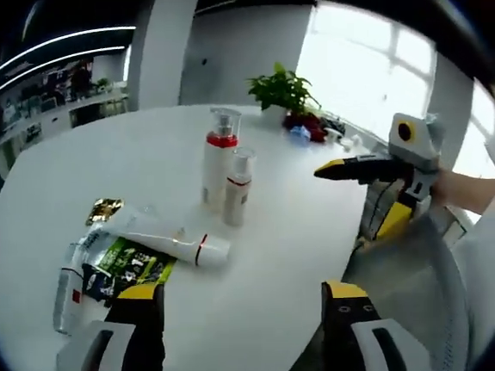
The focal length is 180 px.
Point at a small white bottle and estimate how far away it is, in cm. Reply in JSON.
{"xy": [239, 179], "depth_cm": 24.1}
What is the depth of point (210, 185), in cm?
28.1
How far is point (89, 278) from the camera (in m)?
0.163
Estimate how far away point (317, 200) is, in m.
0.413
